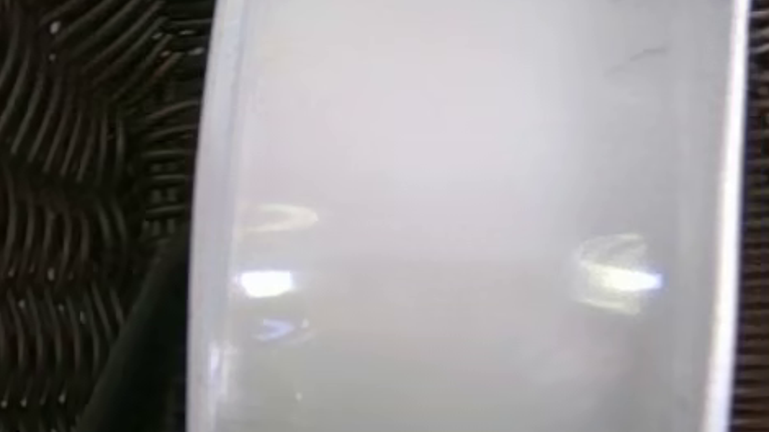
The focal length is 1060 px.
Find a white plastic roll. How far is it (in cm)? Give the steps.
Position in the image: (467, 174)
Edge pixels: (191, 299), (732, 325)
Size in pixels = √((732 - 191)² + (325 - 299)²) = 542 px
True size ≈ 3.7 cm
Depth = focal length · true size / size in pixels = 1060 · 3.7 / 542 = 7.2 cm
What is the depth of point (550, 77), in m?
0.08
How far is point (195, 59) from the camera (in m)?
0.21
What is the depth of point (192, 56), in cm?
21.1
